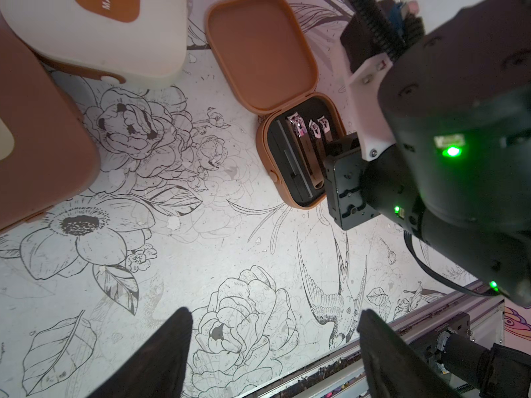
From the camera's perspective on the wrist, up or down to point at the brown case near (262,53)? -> Up.
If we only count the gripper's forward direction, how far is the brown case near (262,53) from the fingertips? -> Approx. 21.8 cm.
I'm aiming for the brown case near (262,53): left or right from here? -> Left.
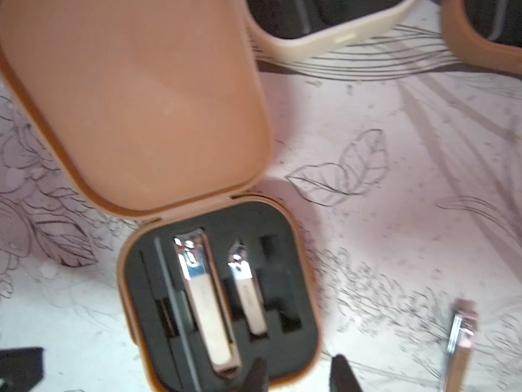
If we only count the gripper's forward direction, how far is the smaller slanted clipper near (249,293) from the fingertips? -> Approx. 6.6 cm.
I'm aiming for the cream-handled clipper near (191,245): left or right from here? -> Left.
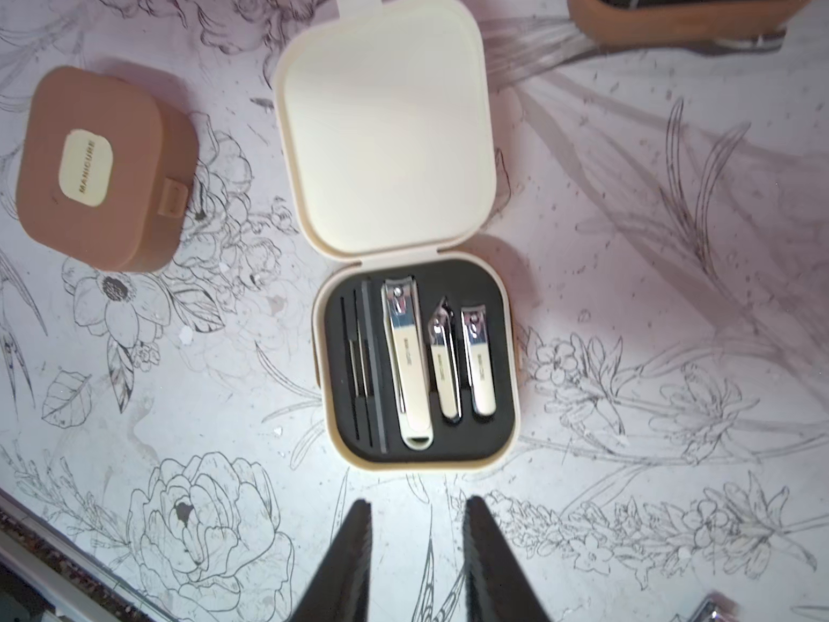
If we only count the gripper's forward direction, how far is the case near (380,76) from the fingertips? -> Approx. 15.6 cm.
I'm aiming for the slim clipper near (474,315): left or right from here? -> Right.
